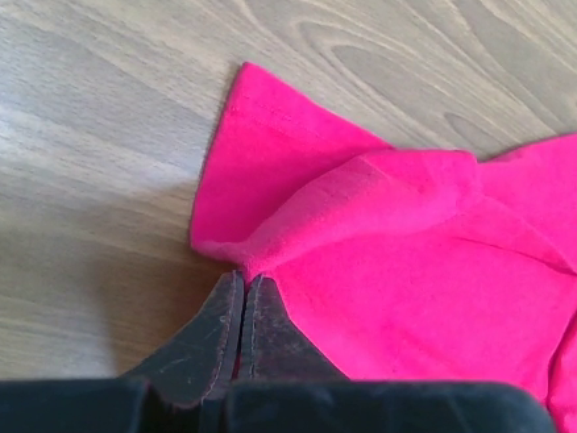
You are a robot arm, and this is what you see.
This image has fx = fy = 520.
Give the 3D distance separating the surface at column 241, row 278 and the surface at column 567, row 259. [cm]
About 33.9 centimetres.
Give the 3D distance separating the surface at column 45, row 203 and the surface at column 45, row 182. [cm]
About 0.8 centimetres.
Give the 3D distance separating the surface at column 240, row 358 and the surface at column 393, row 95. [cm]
About 24.4 centimetres.
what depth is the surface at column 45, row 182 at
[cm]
About 20.2 centimetres.
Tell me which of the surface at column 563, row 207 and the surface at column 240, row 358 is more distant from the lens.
The surface at column 563, row 207.
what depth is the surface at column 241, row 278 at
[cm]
About 14.0 centimetres.
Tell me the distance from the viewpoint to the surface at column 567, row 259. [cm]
About 39.4 centimetres.
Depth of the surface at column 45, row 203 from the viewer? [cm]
About 20.3 centimetres.
